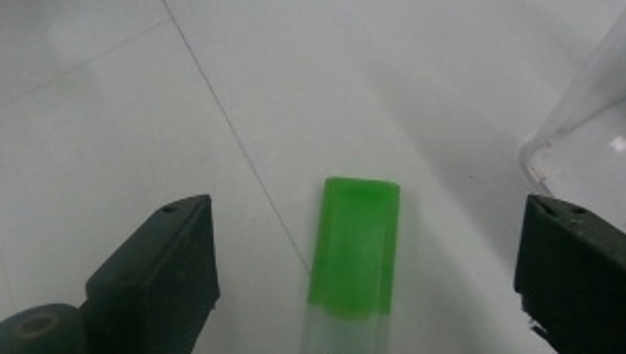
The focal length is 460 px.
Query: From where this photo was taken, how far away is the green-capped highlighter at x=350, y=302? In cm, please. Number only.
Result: 12.5
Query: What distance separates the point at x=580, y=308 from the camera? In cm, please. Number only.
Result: 7.8
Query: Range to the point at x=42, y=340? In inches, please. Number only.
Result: 2.4
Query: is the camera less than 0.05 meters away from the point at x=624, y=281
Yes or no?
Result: no
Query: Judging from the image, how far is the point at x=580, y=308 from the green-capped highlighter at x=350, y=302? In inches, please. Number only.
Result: 2.4
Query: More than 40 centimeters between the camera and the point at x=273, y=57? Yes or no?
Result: no
